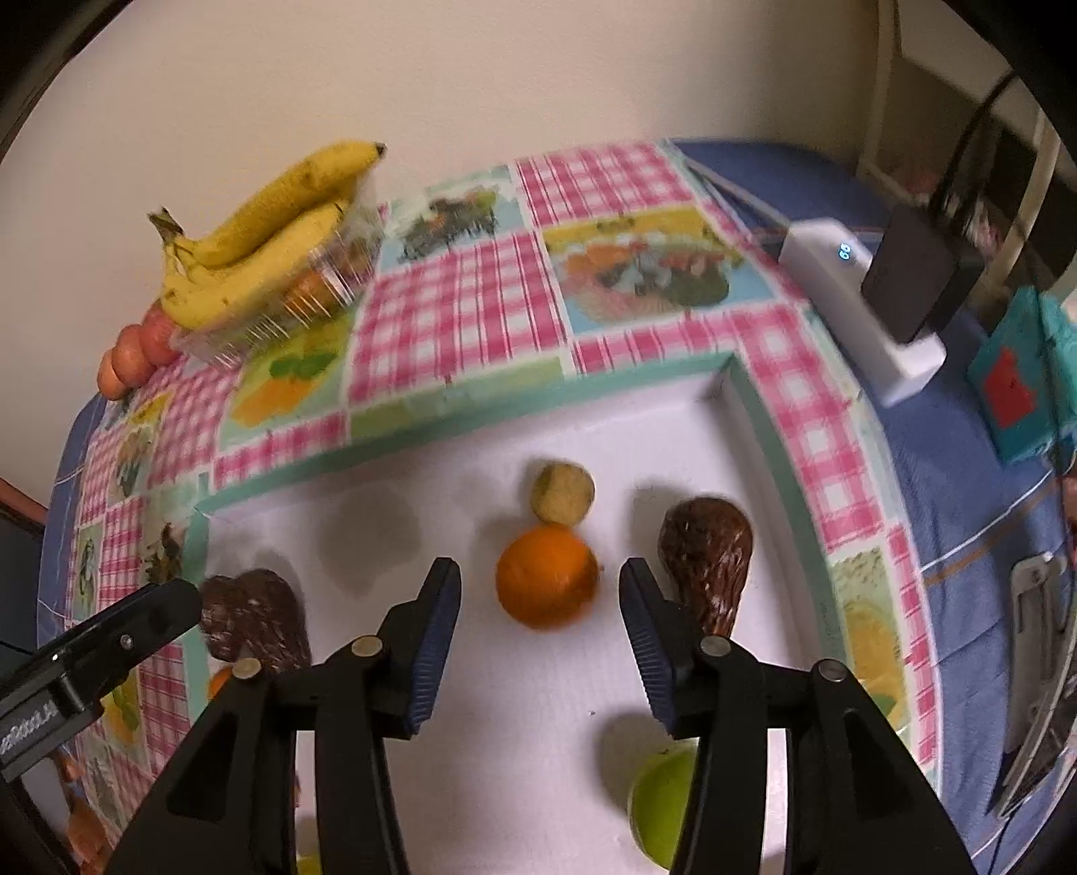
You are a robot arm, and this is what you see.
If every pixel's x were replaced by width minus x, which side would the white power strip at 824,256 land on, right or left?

left

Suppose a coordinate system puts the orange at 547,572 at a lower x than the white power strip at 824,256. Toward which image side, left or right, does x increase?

right

